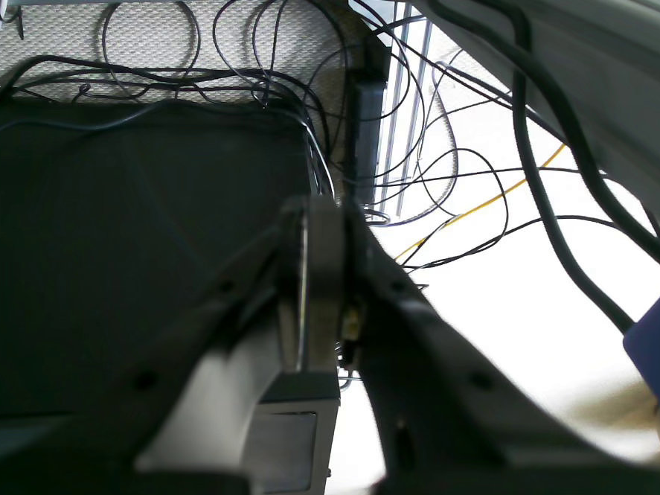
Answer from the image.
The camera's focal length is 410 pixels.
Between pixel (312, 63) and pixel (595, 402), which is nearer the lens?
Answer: pixel (312, 63)
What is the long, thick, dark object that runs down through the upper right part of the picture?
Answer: It is a thick, dark cable.
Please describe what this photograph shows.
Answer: The photograph shows a blurred dark gripper in the foreground before a large dark panel, with many tangled thin wires, thicker cables and a bright white area on the right.
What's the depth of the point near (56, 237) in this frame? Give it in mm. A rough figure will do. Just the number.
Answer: 347
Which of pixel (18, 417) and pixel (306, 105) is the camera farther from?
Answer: pixel (306, 105)
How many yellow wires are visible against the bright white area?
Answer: One yellow wire.
